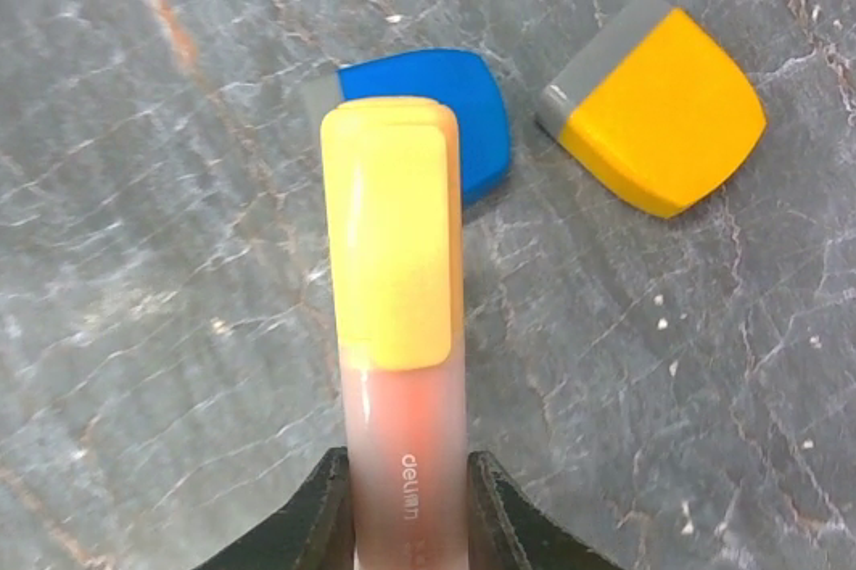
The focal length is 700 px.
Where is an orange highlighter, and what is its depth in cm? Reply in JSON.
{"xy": [388, 136], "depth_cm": 11.0}
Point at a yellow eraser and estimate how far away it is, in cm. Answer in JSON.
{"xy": [649, 107], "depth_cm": 18.4}
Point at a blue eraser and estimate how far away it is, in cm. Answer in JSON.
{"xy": [441, 74], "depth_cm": 18.7}
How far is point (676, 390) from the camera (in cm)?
20.5
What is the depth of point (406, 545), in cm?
13.4
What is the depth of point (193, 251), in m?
0.211
